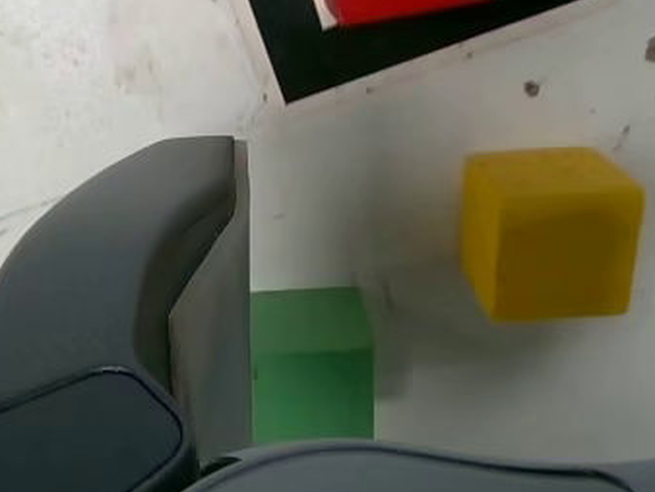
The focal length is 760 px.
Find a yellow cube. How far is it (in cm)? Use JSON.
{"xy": [551, 215], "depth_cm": 21.1}
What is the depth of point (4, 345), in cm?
8.2
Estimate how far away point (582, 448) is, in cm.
28.9
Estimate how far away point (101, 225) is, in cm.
9.8
